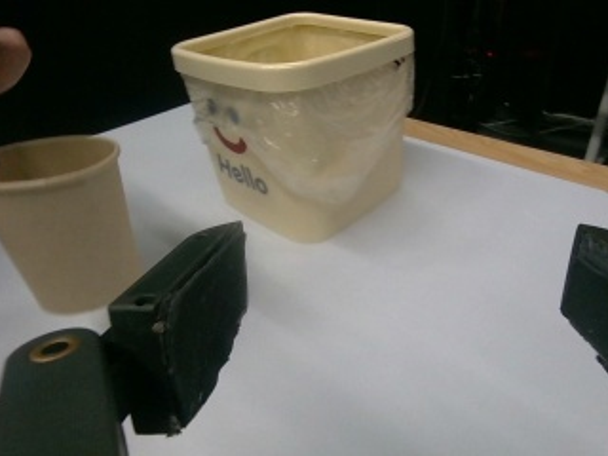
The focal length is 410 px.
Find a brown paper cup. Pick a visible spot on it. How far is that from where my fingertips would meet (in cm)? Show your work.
Where the fingertips would meet: at (396, 251), depth ≈ 11.2 cm
Brown paper cup: at (52, 204), depth ≈ 19.2 cm
Forward = object depth − fingertip depth = 19.2 − 11.2 = 8.0 cm
Right of the fingertips ≈ -15.5 cm
Down from the fingertips ≈ -1.8 cm
Straight-line distance = √(forward² + right² + down²) = √(8.0² + (-15.5)² + (-1.8)²) = 17.5 cm
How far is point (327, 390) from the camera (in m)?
0.241
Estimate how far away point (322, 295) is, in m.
0.305
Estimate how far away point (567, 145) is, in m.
2.013
